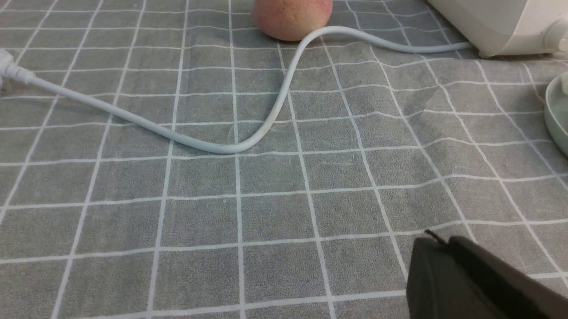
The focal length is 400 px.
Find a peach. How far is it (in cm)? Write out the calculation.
Position in the image: (286, 19)
Edge pixels: (254, 20), (328, 20)
Apparent size = 328 − 254 = 74 px
Physical size ≈ 7.4 cm
Distance = focal length × physical size / apparent size = 400 × 7.4 / 74 = 40.0 cm
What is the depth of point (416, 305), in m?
0.107
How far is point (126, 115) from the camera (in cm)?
29.5
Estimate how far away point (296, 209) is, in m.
0.261
